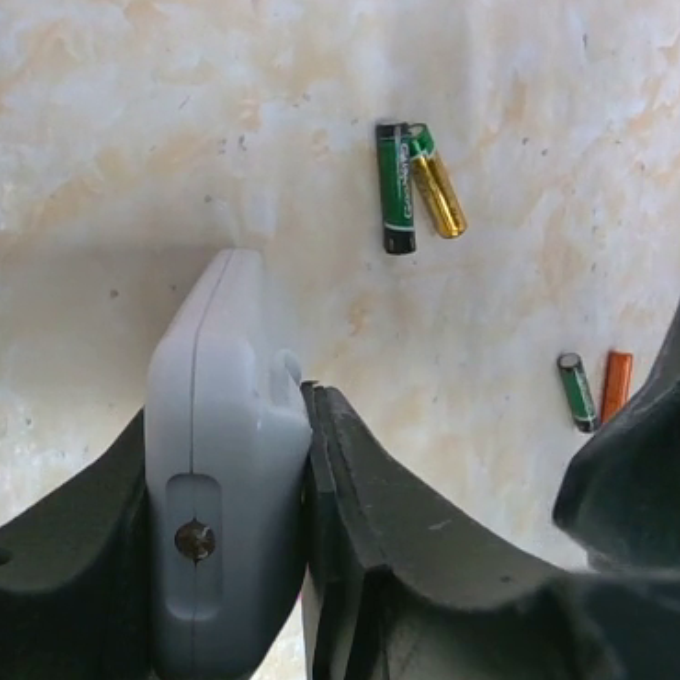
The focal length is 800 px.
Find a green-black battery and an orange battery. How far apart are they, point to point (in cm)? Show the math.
Green-black battery: at (392, 140), depth ≈ 25.3 cm
Orange battery: at (620, 361), depth ≈ 38.5 cm
Gap across the image ≈ 15.7 cm
Depth gap = 38.5 - 25.3 = 13.2 cm
Straight-line distance = sqrt(gap across the image^2 + depth gap^2) = sqrt(15.7^2 + 13.2^2) = 20.5 cm
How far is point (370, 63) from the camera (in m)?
0.25
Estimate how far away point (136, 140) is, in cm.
20.1
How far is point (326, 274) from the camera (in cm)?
25.1
